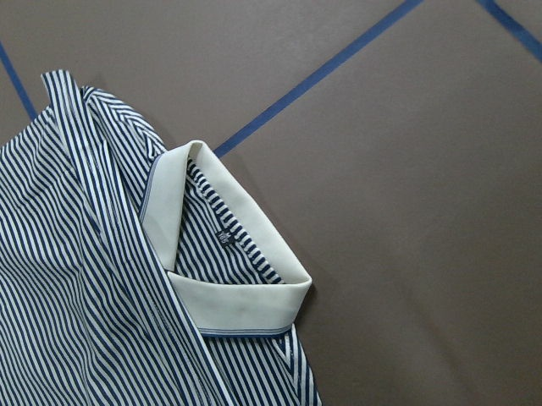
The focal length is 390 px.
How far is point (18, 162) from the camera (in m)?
0.387
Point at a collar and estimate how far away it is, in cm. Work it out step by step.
Position in the image: (243, 310)
Opposite edges: (154, 161), (276, 333)
Size in the image = sqrt((276 - 154)**2 + (333 - 161)**2) = 211 px
Actual size ~ 17.6 cm
Depth = focal length * actual size / size in the image = 390 * 17.6 / 211 = 32.5 cm
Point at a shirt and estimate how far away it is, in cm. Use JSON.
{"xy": [153, 289], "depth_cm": 32.1}
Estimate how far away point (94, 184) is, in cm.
34.9
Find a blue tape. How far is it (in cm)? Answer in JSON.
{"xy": [298, 93], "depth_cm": 33.5}
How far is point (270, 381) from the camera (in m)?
0.299
